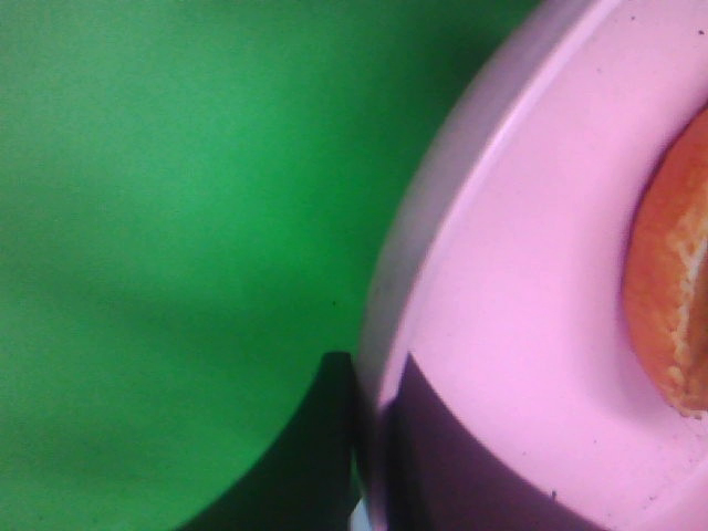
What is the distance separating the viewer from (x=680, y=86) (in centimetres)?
12.6

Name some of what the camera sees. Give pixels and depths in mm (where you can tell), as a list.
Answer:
- plate (520, 310): 134 mm
- burger (674, 299)

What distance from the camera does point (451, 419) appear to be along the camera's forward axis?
3.56 inches

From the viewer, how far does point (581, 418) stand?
154 mm

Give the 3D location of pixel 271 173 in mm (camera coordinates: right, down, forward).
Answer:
(-31, -27, 207)

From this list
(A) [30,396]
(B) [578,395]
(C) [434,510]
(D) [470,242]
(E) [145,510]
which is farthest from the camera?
(E) [145,510]

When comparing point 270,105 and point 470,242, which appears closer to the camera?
point 470,242

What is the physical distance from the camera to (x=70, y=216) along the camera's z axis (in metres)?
0.18

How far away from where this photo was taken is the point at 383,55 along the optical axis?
212mm

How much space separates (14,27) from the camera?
0.16 metres

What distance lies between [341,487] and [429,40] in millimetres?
187

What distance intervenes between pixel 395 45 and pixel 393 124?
0.097 feet

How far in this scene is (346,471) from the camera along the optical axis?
72mm

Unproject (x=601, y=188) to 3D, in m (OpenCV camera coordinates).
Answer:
(0.059, -0.013, 0.132)

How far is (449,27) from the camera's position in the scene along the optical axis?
0.22 metres

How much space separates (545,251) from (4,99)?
0.16 meters

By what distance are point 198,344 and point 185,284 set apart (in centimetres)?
2.6

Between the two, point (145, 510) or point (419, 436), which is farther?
point (145, 510)
